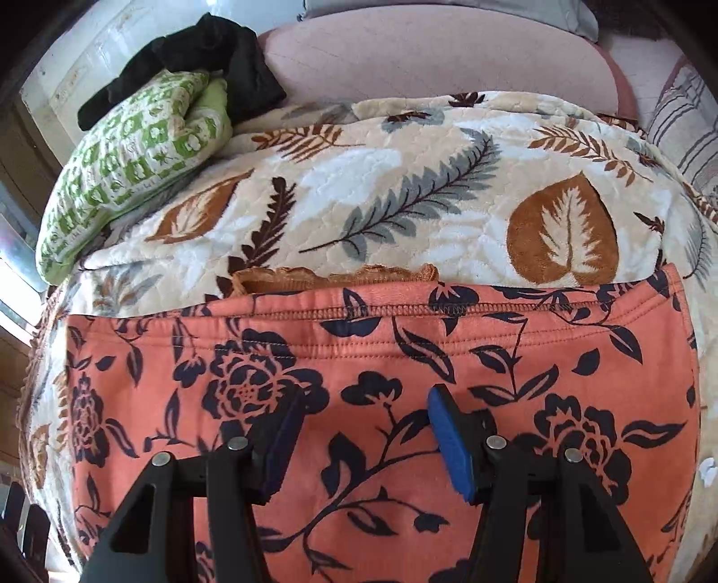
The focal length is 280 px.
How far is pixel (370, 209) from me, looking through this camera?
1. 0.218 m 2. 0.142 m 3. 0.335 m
1.
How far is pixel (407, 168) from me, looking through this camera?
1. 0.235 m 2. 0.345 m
1.
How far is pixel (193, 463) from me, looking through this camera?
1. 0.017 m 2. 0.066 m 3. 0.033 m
2.
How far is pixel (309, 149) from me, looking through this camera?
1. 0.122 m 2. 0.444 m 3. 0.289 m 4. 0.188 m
3.
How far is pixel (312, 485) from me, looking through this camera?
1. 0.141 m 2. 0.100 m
2.
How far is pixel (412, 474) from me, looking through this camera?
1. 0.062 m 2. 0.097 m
2.
